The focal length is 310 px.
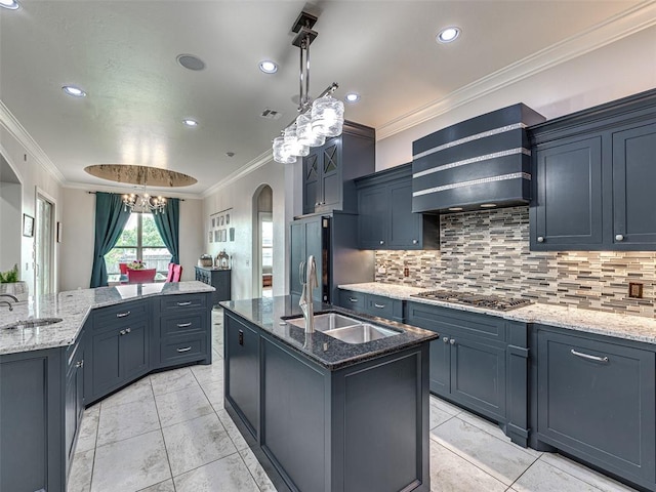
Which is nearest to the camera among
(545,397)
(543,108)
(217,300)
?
(545,397)

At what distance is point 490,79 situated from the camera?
290cm

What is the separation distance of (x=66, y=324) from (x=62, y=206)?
7424 millimetres

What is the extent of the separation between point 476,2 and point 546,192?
4.55ft

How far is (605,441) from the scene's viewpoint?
1815 millimetres

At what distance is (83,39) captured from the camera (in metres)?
2.34

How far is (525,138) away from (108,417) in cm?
395

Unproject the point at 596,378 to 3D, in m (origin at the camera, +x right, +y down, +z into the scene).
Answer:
(1.60, 0.79, 1.85)

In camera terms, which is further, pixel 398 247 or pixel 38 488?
pixel 398 247

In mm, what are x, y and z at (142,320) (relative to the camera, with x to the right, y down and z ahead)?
(-1915, 769, 3215)

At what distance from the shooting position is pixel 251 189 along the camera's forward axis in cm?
603

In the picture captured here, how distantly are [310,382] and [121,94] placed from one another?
3.50 metres

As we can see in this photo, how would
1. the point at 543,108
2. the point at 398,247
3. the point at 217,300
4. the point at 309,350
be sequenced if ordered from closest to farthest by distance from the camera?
1. the point at 309,350
2. the point at 543,108
3. the point at 398,247
4. the point at 217,300

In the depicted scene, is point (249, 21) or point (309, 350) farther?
point (249, 21)

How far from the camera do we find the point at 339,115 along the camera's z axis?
2.02 metres

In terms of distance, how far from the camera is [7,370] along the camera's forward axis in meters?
1.46

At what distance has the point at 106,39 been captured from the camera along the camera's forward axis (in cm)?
234

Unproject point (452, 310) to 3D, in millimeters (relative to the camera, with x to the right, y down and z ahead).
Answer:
(1047, 539, 2611)

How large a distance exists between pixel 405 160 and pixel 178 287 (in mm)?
3185

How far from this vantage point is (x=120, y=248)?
27.8ft

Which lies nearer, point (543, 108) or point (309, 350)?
point (309, 350)

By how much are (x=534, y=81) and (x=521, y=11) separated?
0.79 metres

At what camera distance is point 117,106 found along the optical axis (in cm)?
349
